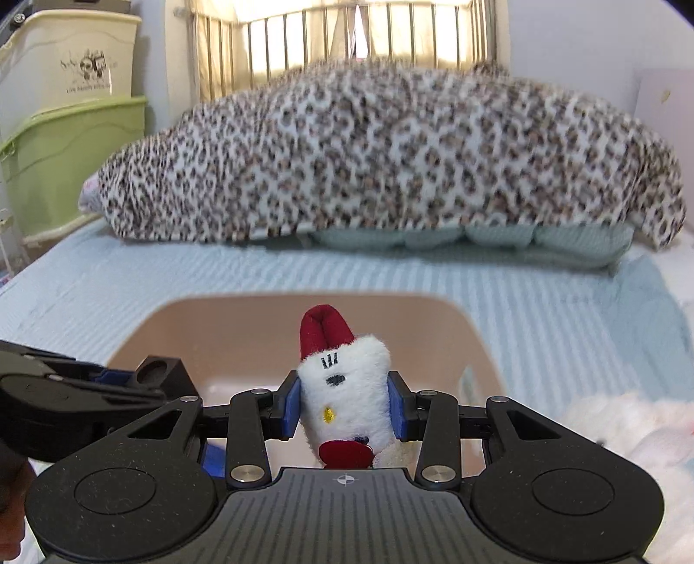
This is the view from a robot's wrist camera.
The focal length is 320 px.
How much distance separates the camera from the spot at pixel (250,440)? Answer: The spot at pixel (250,440) sits about 6.9 cm away.
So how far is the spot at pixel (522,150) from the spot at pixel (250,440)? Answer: Looks like 55.4 cm.
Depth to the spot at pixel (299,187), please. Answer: It's roughly 54.9 cm from the lens.
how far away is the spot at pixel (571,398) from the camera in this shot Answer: I'd say 28.8 cm.
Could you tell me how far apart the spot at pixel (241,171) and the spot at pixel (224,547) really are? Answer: Straight line: 62.1 cm.
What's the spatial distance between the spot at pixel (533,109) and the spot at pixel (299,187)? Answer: ~44.2 cm
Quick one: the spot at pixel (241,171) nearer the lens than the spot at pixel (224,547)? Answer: no
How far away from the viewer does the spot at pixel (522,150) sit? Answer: 43.0 cm, roughly.
